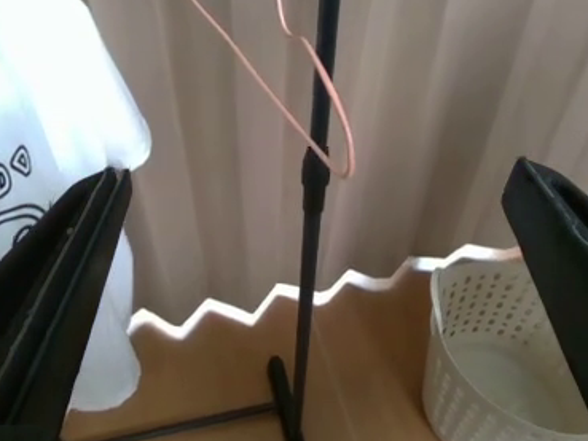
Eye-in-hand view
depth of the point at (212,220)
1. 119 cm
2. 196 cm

1

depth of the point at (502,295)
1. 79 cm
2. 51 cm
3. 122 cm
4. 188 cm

3

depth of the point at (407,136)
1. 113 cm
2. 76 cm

1

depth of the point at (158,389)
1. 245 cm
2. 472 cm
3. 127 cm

3

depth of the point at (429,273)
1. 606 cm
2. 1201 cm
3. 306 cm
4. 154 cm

4

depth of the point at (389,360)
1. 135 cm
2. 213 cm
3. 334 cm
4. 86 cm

1

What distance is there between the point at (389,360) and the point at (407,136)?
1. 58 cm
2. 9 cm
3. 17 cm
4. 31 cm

1

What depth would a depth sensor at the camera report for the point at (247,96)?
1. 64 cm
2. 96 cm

2

